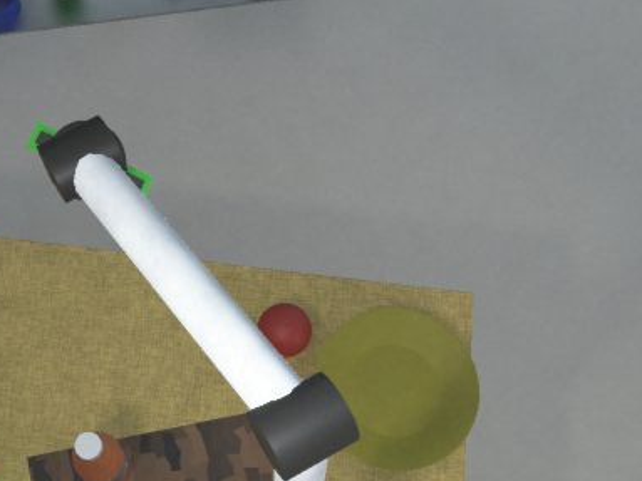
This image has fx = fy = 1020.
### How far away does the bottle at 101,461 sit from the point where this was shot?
Roughly 1.14 m.

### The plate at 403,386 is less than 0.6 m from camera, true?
No.

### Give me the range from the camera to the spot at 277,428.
The camera is 0.67 m from the spot at 277,428.

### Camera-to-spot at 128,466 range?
Roughly 1.29 m from the viewpoint.

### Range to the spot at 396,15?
The spot at 396,15 sits about 2.48 m away.

